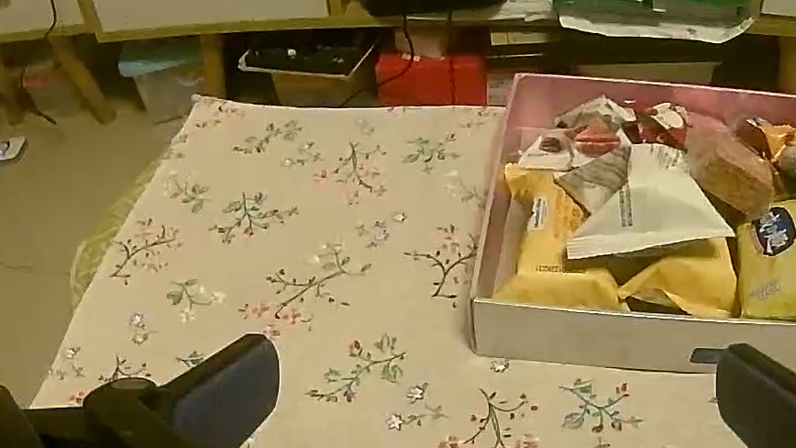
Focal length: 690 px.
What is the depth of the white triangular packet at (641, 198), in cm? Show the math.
Physical size ~ 5.1 cm
Edge pixels: (632, 145), (651, 250)
Size in the image = sqrt((651 - 632)**2 + (250 - 145)**2) = 107 px
Depth = focal length * physical size / size in the image = 690 * 5.1 / 107 = 32.9 cm
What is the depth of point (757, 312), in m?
0.30
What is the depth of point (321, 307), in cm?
35.4
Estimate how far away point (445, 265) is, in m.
0.38
